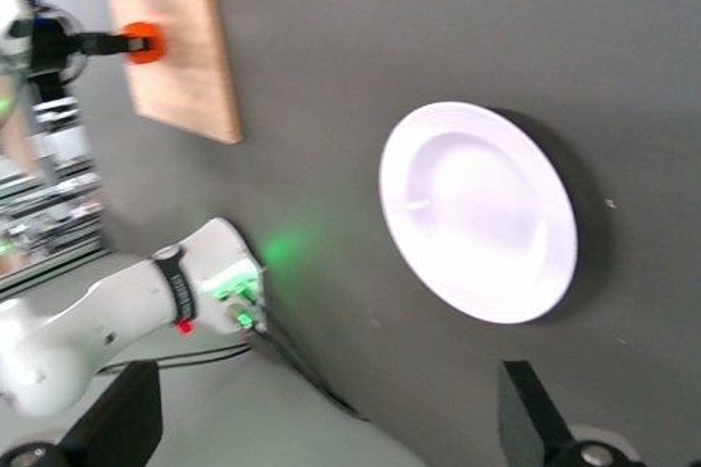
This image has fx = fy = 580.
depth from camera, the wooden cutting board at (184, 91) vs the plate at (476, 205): farther
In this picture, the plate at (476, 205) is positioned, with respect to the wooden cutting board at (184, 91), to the right.
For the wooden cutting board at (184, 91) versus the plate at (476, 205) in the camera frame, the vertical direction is up.
